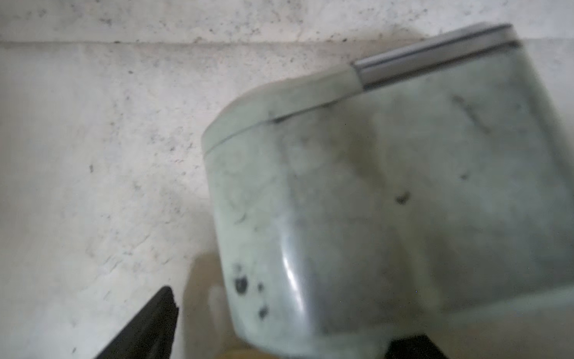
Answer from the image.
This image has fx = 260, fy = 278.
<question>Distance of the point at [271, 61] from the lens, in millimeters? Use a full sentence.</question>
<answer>The point at [271, 61] lies at roughly 123 millimeters from the camera.</answer>
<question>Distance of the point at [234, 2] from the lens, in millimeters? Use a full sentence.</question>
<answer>The point at [234, 2] lies at roughly 106 millimeters from the camera.</answer>
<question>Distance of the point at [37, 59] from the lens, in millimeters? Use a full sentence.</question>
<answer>The point at [37, 59] lies at roughly 118 millimeters from the camera.</answer>
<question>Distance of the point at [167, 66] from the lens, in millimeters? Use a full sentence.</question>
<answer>The point at [167, 66] lies at roughly 120 millimeters from the camera.</answer>
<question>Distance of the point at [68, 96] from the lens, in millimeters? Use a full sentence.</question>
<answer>The point at [68, 96] lies at roughly 115 millimeters from the camera.</answer>
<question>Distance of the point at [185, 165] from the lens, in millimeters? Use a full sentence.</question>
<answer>The point at [185, 165] lies at roughly 112 millimeters from the camera.</answer>
